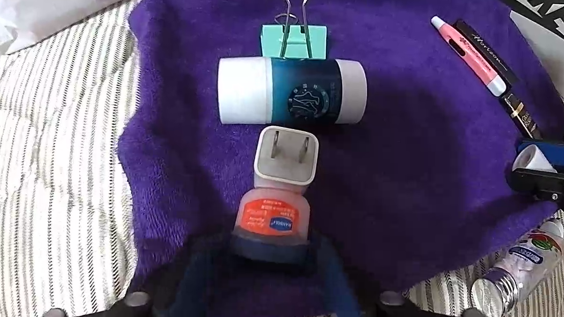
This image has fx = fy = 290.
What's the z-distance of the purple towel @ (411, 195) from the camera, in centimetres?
15.4 cm
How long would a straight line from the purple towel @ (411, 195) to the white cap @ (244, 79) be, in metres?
0.113 m
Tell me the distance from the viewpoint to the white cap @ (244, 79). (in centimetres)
13.5 cm
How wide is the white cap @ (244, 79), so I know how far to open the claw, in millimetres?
26 mm
